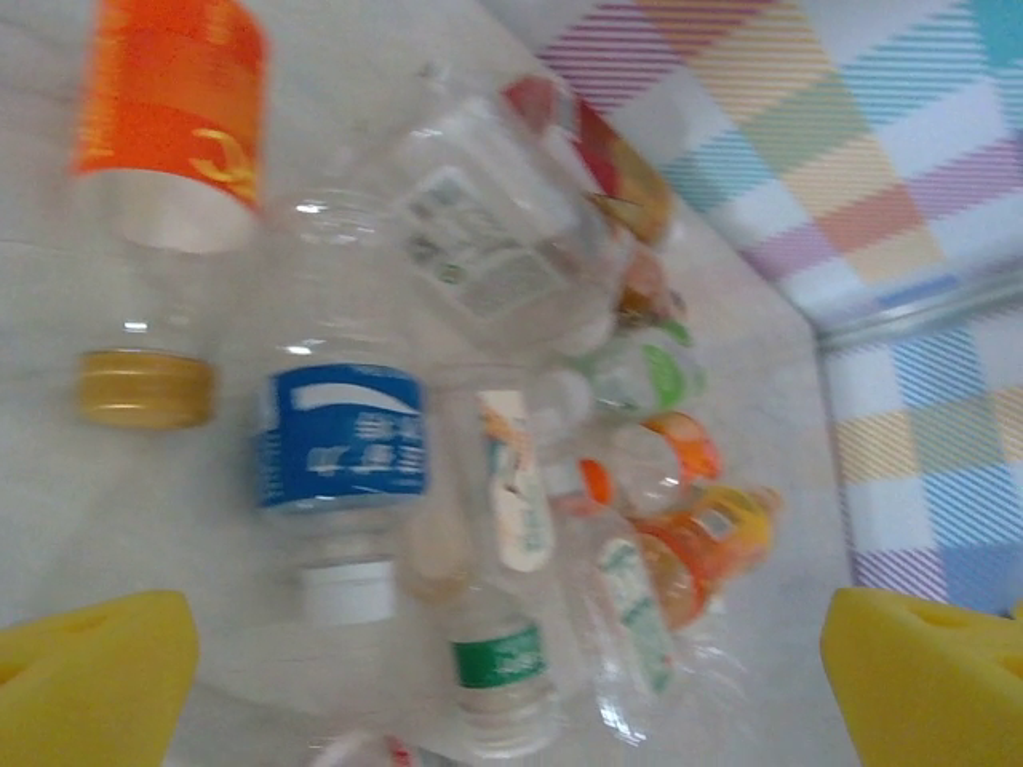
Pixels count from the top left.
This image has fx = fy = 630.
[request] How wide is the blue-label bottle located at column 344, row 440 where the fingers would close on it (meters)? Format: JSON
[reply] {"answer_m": 0.058}
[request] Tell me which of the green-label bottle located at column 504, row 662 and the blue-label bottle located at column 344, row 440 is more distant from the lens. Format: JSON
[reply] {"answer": "green-label bottle"}
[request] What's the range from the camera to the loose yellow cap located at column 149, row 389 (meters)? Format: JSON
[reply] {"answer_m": 0.188}
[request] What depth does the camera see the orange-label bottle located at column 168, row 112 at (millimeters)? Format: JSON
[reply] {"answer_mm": 197}
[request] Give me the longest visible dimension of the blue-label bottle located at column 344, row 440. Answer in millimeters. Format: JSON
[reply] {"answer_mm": 167}
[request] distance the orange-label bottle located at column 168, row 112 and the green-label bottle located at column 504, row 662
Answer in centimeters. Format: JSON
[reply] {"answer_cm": 23.4}
